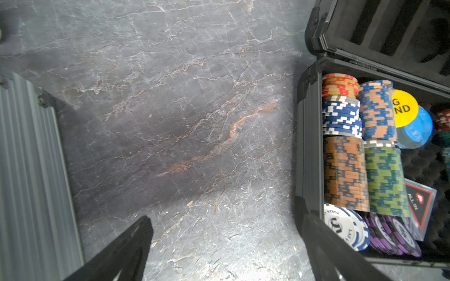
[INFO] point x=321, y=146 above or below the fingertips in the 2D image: Above
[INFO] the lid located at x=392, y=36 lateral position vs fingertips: Right 22.4 cm
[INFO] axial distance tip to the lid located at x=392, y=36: 18.2 cm
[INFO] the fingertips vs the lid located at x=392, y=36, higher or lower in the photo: Lower
